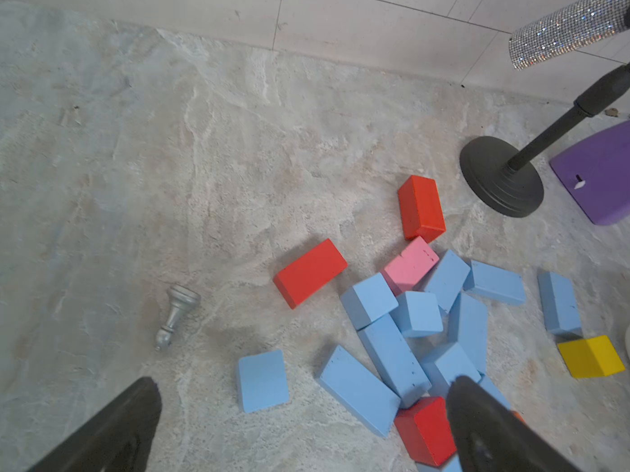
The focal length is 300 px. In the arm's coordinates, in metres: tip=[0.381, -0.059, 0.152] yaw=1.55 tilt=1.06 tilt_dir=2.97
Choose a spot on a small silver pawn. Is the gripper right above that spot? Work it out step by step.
Small silver pawn: pixel (176, 315)
Where the gripper would land: (258, 403)
Offset right in the image ~ -0.058 m
Offset up in the image ~ 0.049 m
Image right, in the arm's axes = (cos(yaw), sin(yaw)) = (cos(1.55), sin(1.55)) = (0.021, 1.000)
Image up, in the arm's axes = (-sin(yaw), cos(yaw)) = (-1.000, 0.021)
Move = offset right * image right + offset up * image up = -0.058 * (0.021, 1.000) + 0.049 * (-1.000, 0.021) = (-0.050, -0.057) m
New position = tip + move = (0.381, -0.059) + (-0.050, -0.057) = (0.331, -0.116) m
Length of the move = sqrt((-0.050)**2 + (-0.057)**2) = 0.076 m
Lined up (within 0.02 m)? 0.076 >= 0.02, so no
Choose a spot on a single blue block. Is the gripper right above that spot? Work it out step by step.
Single blue block: pixel (261, 380)
Where the gripper would land: (258, 403)
Offset right in the image ~ 0.001 m
Offset up in the image ~ 0.012 m
Image right, in the arm's axes = (cos(yaw), sin(yaw)) = (cos(1.55), sin(1.55)) = (0.021, 1.000)
Image up, in the arm's axes = (-sin(yaw), cos(yaw)) = (-1.000, 0.021)
Move = offset right * image right + offset up * image up = 0.001 * (0.021, 1.000) + 0.012 * (-1.000, 0.021) = (-0.012, 0.001) m
New position = tip + move = (0.381, -0.059) + (-0.012, 0.001) = (0.369, -0.058) m
Length of the move = sqrt((-0.012)**2 + 0.001**2) = 0.012 m
Lined up (within 0.02 m)? 0.012 < 0.02, so yes
